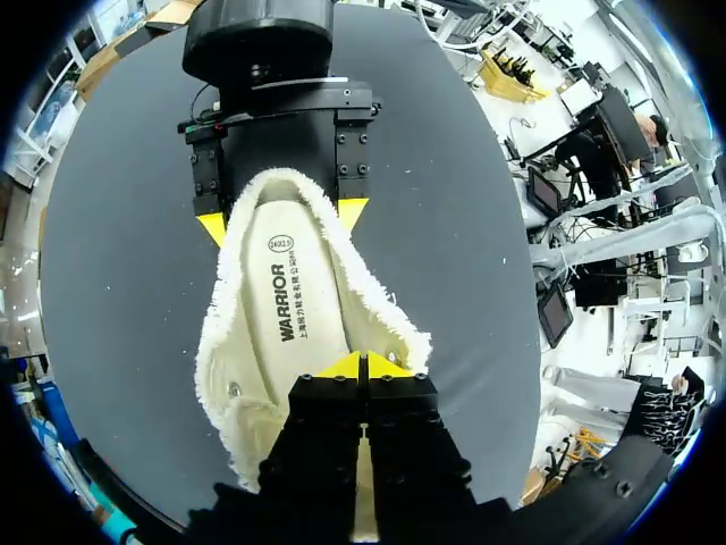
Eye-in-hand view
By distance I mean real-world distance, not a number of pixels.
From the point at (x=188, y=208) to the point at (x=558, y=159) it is 82.8 in.
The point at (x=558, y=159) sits 49.1 in from the camera.
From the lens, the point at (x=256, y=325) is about 5.1 in away.
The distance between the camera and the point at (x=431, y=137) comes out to 8.7 in.
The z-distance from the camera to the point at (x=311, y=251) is 5.7 in.
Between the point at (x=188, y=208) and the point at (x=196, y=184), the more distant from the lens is the point at (x=188, y=208).
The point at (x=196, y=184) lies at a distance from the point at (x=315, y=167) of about 3.9 in.
